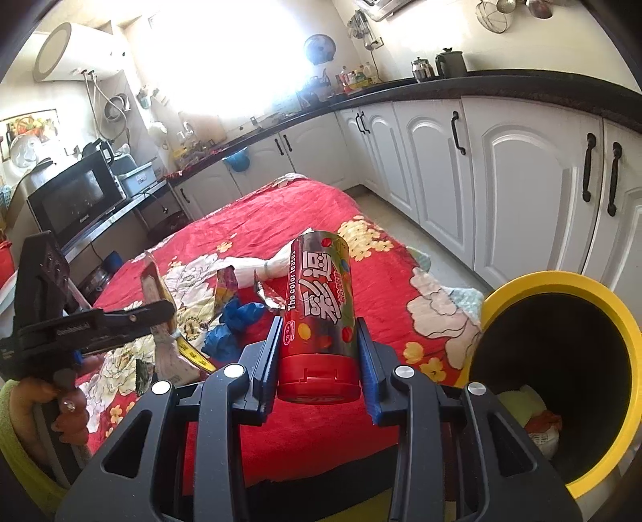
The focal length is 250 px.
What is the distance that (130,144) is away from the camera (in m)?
1.403

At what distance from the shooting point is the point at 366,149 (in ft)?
4.350

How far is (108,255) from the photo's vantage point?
1.061m

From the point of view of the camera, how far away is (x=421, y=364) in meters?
0.166

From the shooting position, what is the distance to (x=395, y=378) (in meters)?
0.075

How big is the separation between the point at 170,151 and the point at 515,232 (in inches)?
95.54

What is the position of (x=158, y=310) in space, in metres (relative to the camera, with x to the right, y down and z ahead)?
(-0.130, 0.038, 0.166)

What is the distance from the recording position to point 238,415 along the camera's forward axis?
0.211ft

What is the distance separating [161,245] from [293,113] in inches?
68.20

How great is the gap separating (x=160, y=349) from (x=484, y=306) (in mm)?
324

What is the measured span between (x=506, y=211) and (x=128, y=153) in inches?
82.52

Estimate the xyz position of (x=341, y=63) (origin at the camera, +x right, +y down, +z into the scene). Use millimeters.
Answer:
(200, -1786, 1646)

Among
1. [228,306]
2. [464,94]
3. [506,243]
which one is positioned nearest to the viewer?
[228,306]

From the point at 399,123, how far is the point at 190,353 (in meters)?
0.997

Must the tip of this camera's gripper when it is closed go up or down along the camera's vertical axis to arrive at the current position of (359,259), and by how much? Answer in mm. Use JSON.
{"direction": "up", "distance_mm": 41}

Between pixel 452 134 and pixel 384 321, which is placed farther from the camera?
pixel 452 134

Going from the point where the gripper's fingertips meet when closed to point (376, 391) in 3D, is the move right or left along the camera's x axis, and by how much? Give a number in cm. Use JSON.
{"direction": "right", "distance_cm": 1.8}

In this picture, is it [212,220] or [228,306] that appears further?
[212,220]

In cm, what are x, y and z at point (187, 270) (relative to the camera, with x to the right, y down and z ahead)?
(-25.9, 1.3, 43.7)

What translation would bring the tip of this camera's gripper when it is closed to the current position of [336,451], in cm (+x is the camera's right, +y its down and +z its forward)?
(1.2, 10.9, 2.1)

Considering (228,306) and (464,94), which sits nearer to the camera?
(228,306)

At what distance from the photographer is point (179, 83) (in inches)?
59.15

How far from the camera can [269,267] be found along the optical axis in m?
0.307

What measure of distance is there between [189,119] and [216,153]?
2.435ft

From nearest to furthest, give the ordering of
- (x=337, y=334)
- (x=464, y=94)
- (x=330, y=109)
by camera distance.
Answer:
(x=337, y=334) → (x=464, y=94) → (x=330, y=109)

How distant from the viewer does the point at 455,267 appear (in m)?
0.920

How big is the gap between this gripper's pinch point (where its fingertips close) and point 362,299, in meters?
0.108
